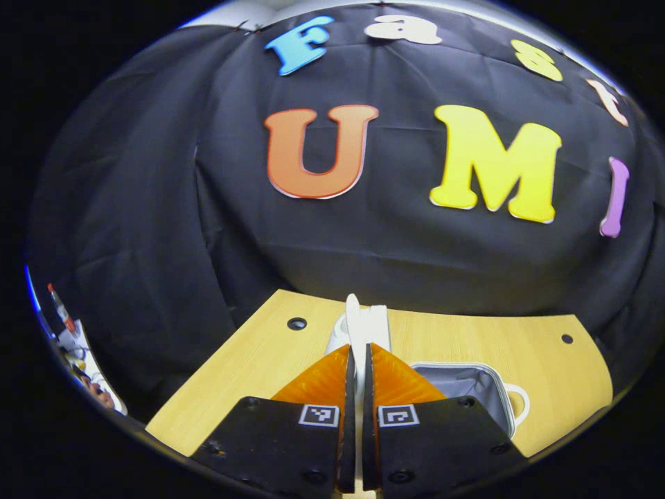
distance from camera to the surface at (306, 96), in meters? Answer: About 0.456 meters
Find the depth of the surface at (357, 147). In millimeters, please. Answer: About 465 millimeters
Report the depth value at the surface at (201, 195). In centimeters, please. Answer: About 60.9 centimeters
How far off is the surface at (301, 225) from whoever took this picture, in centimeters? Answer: About 57.6 centimeters
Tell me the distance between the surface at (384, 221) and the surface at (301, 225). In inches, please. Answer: About 8.4 inches
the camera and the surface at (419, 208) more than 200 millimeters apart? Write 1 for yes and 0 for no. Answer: 1
